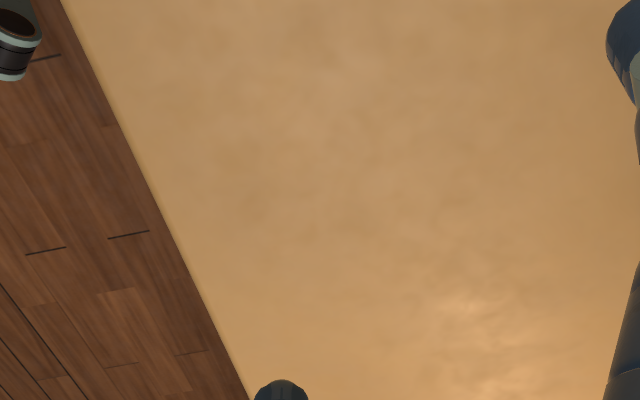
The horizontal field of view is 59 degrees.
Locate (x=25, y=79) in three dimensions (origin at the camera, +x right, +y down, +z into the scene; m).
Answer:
(-0.712, -0.291, 1.377)

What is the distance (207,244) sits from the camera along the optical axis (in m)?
0.500

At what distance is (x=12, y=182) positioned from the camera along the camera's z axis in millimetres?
1547

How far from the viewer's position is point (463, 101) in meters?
0.429

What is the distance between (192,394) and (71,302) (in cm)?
59.6

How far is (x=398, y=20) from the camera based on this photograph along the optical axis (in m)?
0.391

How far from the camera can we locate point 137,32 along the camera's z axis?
1.272 feet

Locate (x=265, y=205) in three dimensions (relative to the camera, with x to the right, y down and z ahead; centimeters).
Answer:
(-4.6, 0.5, 47.8)

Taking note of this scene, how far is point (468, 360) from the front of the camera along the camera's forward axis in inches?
24.06

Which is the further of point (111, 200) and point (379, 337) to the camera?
point (111, 200)

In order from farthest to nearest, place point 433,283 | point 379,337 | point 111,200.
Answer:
point 111,200
point 379,337
point 433,283

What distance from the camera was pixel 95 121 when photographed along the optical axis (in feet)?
4.759

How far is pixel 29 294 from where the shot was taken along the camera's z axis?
5.880 ft

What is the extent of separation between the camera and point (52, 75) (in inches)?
54.08

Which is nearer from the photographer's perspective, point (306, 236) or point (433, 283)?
point (306, 236)

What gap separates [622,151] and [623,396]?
0.461 m

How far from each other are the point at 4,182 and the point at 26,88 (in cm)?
30.7

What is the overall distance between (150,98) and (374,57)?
166 millimetres

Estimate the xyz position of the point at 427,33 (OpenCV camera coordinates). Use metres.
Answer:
(0.075, -0.116, 0.397)

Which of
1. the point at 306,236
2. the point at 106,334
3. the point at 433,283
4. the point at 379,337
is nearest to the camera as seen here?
the point at 306,236

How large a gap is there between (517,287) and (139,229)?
132.3cm

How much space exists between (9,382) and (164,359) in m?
0.574
